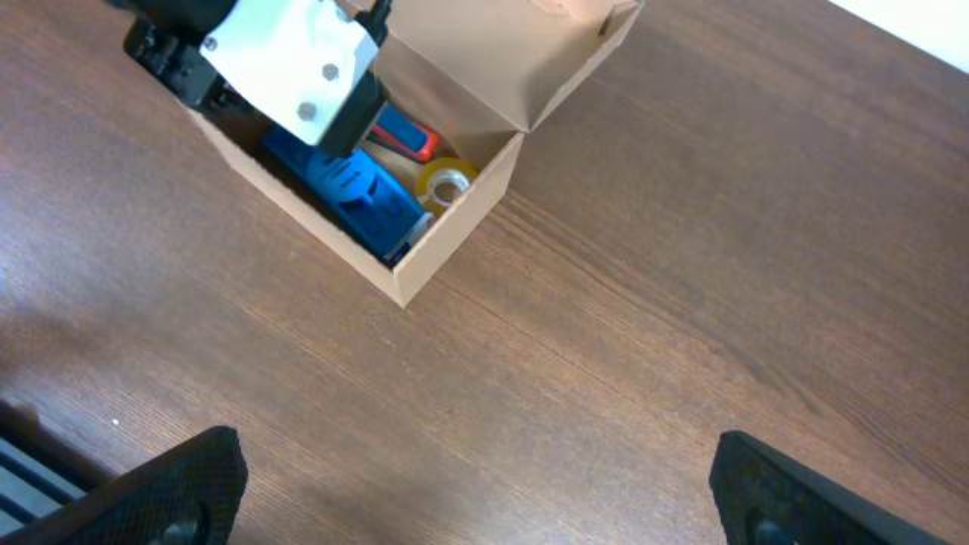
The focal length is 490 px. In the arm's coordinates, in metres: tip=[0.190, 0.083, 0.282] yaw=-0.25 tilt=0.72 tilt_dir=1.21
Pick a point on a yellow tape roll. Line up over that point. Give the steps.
Yellow tape roll: at (445, 176)
Going straight down, the gripper lands at: (442, 422)
Error right in the picture ~ -0.005 m
Error up in the picture ~ 0.200 m
Picture right, in the arm's axes = (cos(yaw), sin(yaw)) = (cos(-0.25), sin(-0.25)) = (0.969, -0.247)
Picture up, in the arm's axes = (-sin(yaw), cos(yaw)) = (0.247, 0.969)
Move = error right * picture right + error up * picture up = -0.005 * (0.969, -0.247) + 0.200 * (0.247, 0.969) = (0.045, 0.195) m
New position = tip + move = (0.190, 0.083) + (0.045, 0.195) = (0.235, 0.278) m
Length of the move = sqrt(0.045**2 + 0.195**2) = 0.200 m
Lined up already (within 0.02 m)? 0.200 >= 0.02, so no
